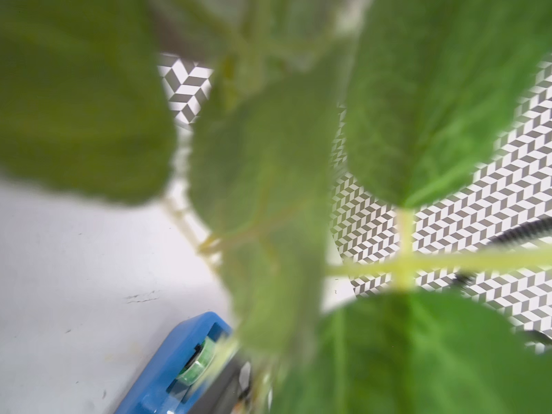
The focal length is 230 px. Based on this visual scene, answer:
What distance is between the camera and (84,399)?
208mm

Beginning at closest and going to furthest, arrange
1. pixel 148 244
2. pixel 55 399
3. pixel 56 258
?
pixel 55 399, pixel 56 258, pixel 148 244

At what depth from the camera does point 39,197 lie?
0.256 metres

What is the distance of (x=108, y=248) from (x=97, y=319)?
70 mm

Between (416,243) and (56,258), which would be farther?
(416,243)

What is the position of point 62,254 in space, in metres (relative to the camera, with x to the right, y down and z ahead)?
(-0.204, 0.044, 0.247)

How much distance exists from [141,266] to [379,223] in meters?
0.631

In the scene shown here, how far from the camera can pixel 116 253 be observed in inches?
11.09

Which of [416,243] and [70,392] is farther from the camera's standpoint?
[416,243]

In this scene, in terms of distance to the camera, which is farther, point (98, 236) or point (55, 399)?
point (98, 236)

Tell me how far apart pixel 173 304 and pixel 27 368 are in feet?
0.397

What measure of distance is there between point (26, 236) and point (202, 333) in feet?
0.586

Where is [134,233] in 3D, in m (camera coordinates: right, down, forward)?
(-0.172, 0.031, 0.307)

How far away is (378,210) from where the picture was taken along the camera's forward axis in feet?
2.297

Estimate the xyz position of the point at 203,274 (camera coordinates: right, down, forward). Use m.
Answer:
(-0.104, 0.093, 0.352)

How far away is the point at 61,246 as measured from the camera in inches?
9.82

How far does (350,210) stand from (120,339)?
26.04 inches

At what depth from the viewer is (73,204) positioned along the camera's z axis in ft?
0.903

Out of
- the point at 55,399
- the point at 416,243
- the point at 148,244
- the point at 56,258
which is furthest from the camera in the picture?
the point at 416,243

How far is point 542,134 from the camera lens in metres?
0.448

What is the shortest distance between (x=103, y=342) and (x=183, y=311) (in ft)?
0.274

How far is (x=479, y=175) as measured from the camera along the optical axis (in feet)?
1.705

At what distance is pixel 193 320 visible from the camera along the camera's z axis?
0.882 feet
